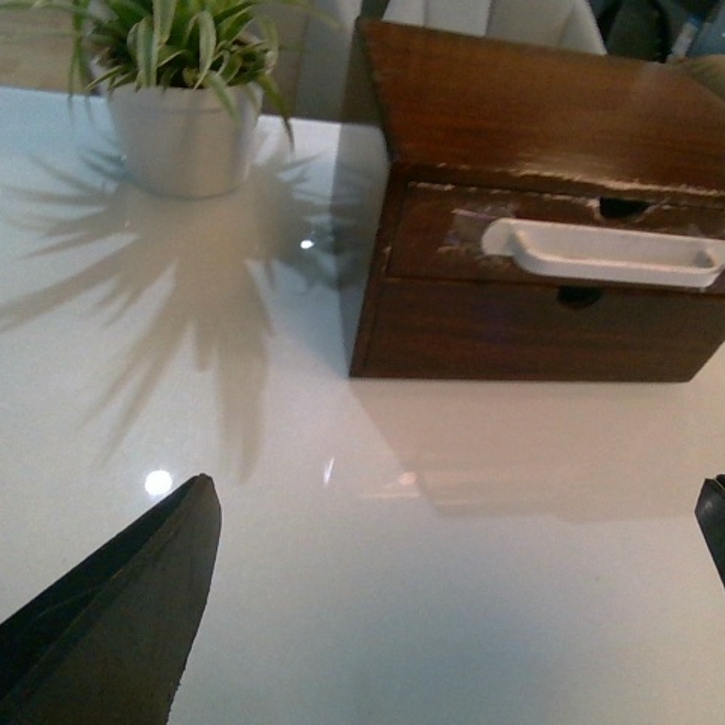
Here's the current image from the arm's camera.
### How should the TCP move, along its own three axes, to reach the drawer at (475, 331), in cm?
5.4 cm right / 14.7 cm down / 35.9 cm forward

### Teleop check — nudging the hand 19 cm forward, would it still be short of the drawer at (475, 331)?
Yes

